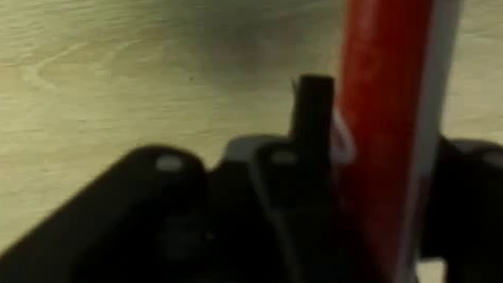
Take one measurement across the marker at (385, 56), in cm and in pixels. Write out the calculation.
Real size ≈ 1.7 cm
Endpoints: (341, 51), (450, 64)
Size in pixels = sqrt((450 - 341)^2 + (64 - 51)^2) = 110 px
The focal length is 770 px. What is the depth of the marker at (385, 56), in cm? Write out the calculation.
Depth = focal length * real size / size in pixels = 770 * 1.7 / 110 = 11.9 cm
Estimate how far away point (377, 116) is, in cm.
12.6
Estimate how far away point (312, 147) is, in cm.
13.1
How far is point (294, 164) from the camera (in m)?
0.124
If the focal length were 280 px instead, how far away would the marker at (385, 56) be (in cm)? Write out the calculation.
Depth = focal length * real size / size in pixels = 280 * 1.7 / 110 = 4.3 cm
